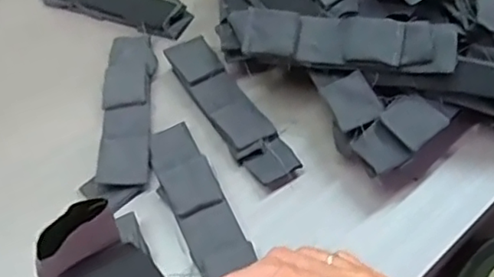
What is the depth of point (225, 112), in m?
0.60
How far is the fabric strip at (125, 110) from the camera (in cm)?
60.7
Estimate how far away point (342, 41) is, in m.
0.56
